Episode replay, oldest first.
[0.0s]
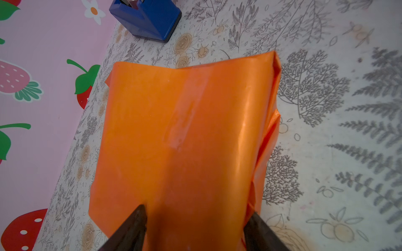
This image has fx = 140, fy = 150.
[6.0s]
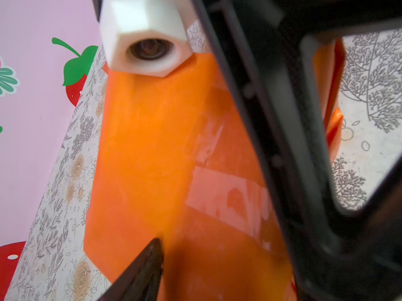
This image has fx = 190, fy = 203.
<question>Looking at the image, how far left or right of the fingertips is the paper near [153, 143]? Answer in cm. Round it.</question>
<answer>4 cm left.</answer>
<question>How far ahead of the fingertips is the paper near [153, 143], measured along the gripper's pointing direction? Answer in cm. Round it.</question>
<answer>Approximately 4 cm.</answer>
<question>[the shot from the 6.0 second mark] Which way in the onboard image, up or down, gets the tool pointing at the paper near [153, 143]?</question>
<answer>Up.</answer>
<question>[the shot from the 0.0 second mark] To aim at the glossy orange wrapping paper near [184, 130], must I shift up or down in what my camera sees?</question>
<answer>Up.</answer>
